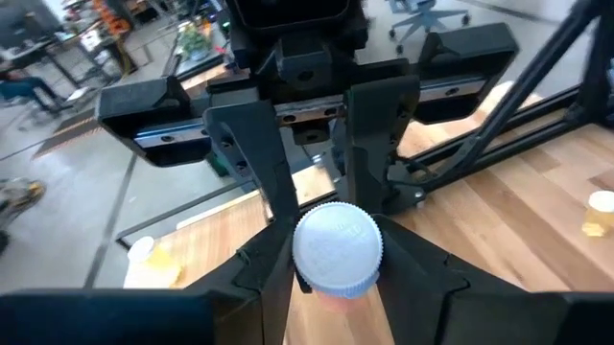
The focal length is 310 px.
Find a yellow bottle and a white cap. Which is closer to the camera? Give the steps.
Yellow bottle: at (598, 224), depth ≈ 36.9 cm
White cap: at (338, 244), depth ≈ 9.1 cm
Depths: 9.1 < 36.9
Answer: white cap
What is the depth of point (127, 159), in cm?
303.0
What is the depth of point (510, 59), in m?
0.142
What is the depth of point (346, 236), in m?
0.092
